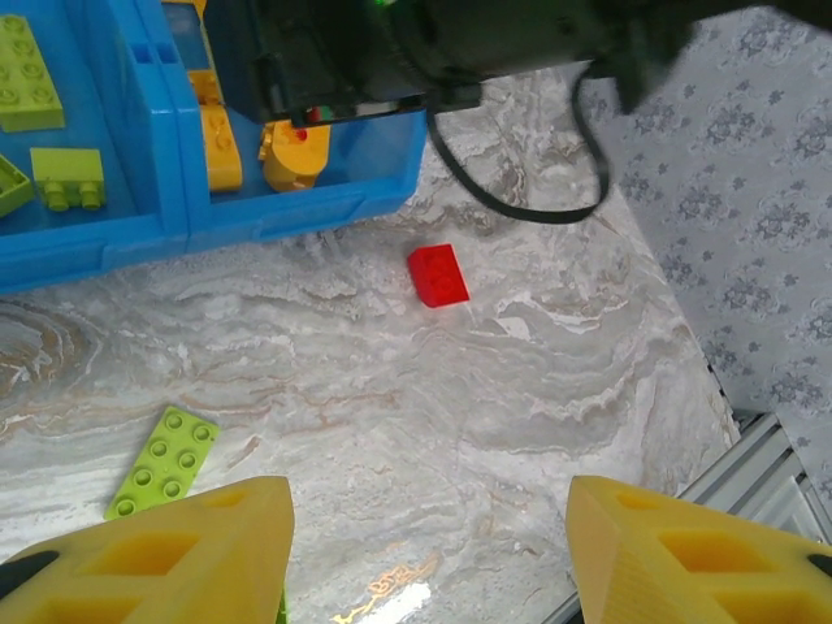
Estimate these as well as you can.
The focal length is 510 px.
Q1. Is the claim 'the bin at [130, 234] is not on the right side of the photo' correct?
[A] no
[B] yes
A1. B

Q2. To shove the bin at [130, 234] toward the middle of the image, which side of it do you press on, left or right?
[A] left
[B] right
A2. A

